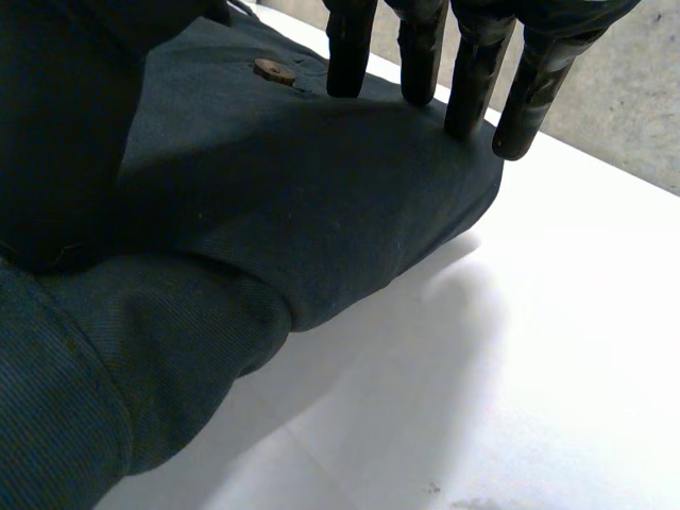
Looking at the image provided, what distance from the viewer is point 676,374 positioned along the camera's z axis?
19.4 cm

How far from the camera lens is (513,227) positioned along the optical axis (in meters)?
0.275

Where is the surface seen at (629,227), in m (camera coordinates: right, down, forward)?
(0.239, -0.019, 0.338)

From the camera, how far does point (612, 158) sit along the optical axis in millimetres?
510

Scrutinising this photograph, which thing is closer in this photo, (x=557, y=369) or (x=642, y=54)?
(x=557, y=369)

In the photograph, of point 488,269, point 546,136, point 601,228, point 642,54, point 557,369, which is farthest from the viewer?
point 546,136

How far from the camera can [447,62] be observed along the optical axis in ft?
2.016

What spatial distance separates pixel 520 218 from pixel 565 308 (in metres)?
0.093

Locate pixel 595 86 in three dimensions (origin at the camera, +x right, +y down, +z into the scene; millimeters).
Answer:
(313, -200, 501)

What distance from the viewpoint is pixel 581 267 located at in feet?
0.842

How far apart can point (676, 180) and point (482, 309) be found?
0.435 metres

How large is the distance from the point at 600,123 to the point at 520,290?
41.0 cm

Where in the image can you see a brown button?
(275, 71)

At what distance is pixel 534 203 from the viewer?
323 millimetres

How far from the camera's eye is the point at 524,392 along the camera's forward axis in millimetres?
168

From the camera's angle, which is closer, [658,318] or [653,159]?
[658,318]

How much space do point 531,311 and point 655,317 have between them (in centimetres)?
8.6

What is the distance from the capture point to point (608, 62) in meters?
0.487
